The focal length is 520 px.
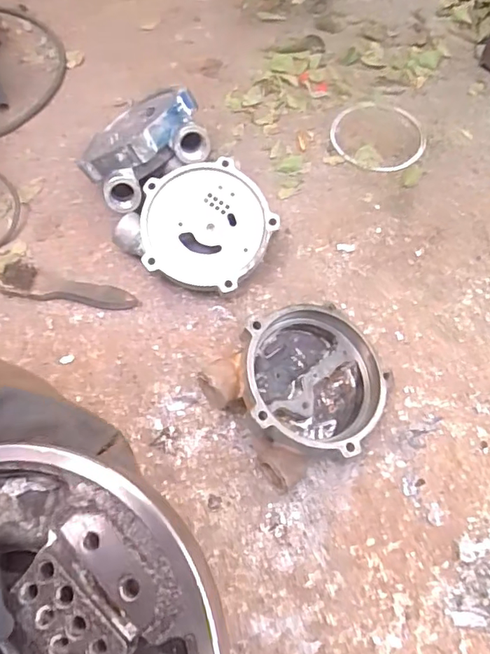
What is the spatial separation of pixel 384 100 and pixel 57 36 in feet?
2.001

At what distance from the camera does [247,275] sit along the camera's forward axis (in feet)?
2.188

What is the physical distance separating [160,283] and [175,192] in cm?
12.2

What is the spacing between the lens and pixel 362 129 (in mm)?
817

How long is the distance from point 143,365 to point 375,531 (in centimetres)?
33.5

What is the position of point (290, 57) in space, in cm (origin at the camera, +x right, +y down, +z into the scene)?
(7.9, -46.9, 89.8)

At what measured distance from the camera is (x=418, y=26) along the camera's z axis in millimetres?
927

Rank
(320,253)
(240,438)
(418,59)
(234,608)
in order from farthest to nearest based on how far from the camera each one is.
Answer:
(418,59)
(320,253)
(240,438)
(234,608)

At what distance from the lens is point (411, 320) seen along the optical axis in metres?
0.671

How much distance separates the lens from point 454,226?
739mm

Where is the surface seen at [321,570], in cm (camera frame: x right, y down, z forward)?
(8.0, 25.5, 54.0)

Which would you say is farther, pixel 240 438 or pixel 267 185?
pixel 267 185

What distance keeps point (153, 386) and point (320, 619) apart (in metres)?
0.314

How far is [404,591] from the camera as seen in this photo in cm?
53.0

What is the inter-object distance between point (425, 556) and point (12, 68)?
97.6 cm

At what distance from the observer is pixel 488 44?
85.5 cm

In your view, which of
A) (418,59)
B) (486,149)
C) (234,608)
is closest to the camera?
(234,608)

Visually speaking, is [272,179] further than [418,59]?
No

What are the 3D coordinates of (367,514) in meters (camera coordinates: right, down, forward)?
(0.135, 0.206, 0.567)

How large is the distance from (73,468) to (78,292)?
53.8cm

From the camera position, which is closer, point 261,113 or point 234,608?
point 234,608

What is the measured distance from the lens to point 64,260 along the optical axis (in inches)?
28.57

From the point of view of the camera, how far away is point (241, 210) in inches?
26.47
